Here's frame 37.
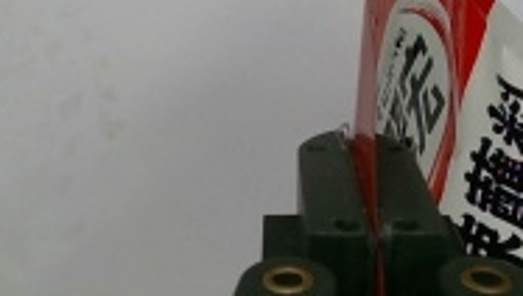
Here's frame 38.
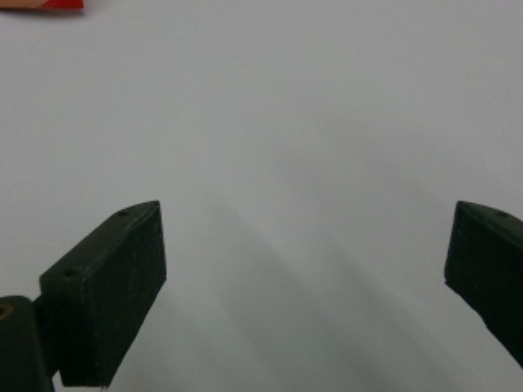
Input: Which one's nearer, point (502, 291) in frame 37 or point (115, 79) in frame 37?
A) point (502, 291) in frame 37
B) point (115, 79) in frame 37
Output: A
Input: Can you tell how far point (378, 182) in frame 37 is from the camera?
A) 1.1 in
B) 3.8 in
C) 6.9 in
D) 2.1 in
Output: B
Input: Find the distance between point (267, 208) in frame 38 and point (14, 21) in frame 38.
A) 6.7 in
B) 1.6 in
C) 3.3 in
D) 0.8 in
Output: A
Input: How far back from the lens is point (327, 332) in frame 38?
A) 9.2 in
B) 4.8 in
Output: B
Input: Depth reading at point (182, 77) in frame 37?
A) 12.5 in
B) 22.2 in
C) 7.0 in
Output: A
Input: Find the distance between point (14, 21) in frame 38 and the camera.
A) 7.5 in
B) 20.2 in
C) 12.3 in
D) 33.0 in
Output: A
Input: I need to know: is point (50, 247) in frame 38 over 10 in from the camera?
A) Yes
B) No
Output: B
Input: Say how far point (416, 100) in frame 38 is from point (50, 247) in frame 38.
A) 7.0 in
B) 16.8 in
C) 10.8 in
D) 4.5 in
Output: A
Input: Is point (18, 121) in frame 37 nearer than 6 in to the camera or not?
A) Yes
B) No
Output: B
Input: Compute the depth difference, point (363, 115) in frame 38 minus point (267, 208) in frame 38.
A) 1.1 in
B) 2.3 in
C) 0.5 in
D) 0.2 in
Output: A
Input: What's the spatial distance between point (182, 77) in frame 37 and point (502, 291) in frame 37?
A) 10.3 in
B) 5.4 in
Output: A
